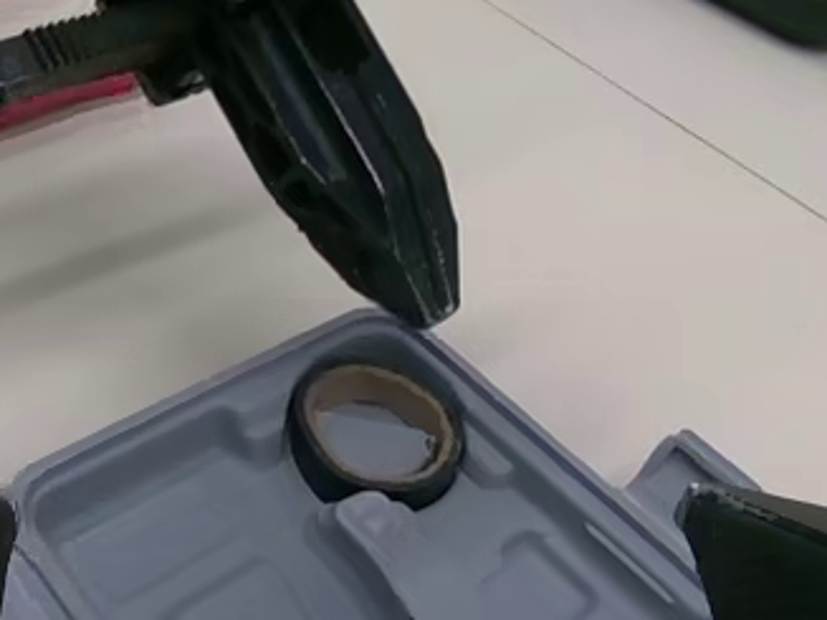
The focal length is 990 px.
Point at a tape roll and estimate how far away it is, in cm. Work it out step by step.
Position in the image: (367, 426)
Opposite edges: (290, 428), (464, 438)
Apparent size = √((464 - 290)² + (438 - 428)²) = 174 px
Actual size ≈ 4.3 cm
Depth = focal length · actual size / apparent size = 990 · 4.3 / 174 = 24.5 cm
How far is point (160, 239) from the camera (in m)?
0.30
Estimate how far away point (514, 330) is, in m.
0.29
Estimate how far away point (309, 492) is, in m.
0.23
